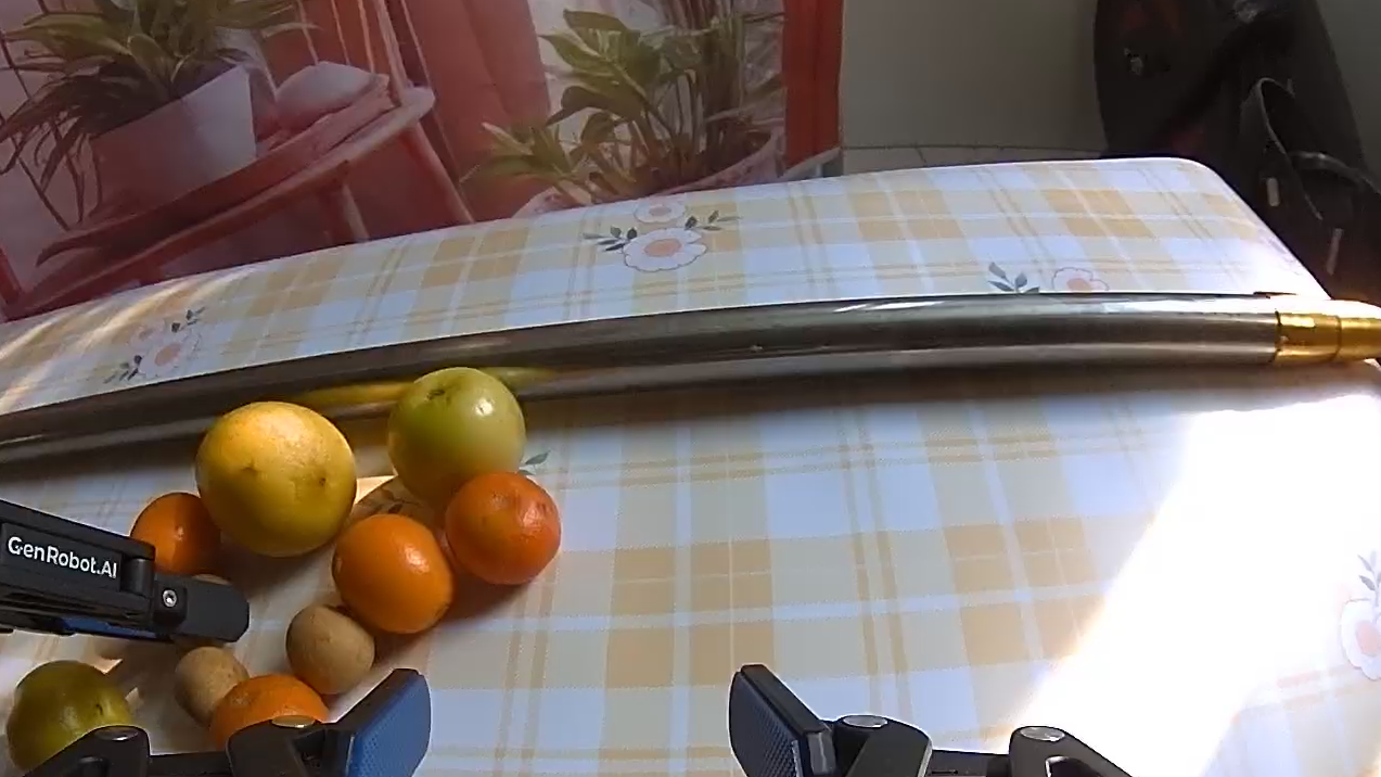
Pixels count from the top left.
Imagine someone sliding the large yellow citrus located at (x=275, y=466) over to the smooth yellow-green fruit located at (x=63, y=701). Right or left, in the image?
Left.
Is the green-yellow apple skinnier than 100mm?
Yes.
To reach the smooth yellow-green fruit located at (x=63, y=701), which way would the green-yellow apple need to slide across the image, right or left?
Left.
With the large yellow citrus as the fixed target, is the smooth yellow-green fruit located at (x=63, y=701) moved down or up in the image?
Up.
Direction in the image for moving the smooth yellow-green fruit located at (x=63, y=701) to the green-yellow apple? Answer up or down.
Up.
